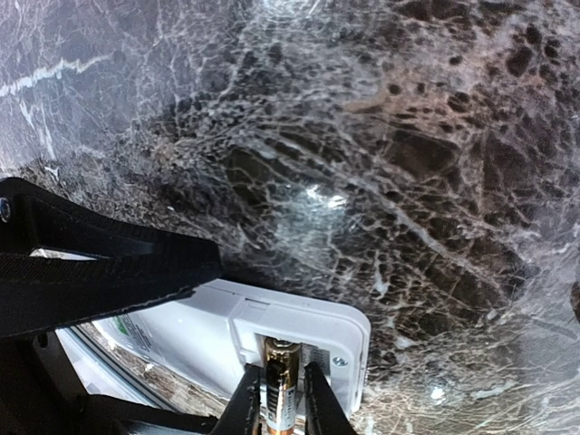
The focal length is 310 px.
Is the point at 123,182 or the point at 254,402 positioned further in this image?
the point at 123,182

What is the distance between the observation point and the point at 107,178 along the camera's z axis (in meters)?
0.101

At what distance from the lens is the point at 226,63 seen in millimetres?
62

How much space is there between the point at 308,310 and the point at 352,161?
0.041 metres

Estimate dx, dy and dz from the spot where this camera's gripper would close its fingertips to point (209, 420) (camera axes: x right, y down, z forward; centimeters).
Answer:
(-2.9, 3.0, 1.2)

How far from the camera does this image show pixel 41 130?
113 millimetres

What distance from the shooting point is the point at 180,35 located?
0.063 metres

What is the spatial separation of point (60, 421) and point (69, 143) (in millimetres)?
121

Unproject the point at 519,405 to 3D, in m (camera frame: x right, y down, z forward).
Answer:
(0.079, 0.062, 0.069)

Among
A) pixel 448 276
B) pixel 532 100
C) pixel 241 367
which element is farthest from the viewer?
pixel 241 367

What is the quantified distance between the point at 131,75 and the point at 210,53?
1.16 inches

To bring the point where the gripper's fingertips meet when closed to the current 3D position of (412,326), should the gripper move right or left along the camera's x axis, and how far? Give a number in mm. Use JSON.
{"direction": "right", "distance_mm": 34}

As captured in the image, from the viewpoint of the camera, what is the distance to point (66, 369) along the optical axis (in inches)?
3.99

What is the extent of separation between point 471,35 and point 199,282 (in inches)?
2.93

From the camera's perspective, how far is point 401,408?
9.2 cm

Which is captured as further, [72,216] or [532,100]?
[72,216]

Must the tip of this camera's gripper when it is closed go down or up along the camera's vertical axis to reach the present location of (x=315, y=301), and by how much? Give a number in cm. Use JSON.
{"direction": "up", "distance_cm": 2.9}

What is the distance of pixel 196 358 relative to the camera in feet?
0.321

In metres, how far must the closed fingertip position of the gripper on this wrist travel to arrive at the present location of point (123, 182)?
0.085

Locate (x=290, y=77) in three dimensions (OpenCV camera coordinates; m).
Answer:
(0.002, -0.028, 0.058)

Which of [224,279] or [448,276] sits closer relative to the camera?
[448,276]

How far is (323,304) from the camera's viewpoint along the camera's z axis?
0.080 m

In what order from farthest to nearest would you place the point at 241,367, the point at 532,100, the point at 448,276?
the point at 241,367 → the point at 448,276 → the point at 532,100

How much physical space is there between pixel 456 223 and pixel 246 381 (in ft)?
0.222

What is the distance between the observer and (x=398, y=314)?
0.241 ft

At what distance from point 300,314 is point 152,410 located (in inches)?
3.46

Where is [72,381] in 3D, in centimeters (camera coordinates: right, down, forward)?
(-9.3, 7.3, 10.4)
